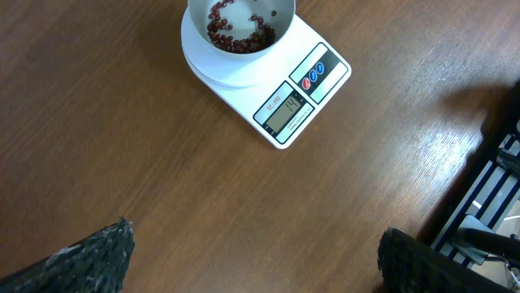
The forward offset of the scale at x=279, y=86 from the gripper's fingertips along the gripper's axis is 27.9 centimetres.
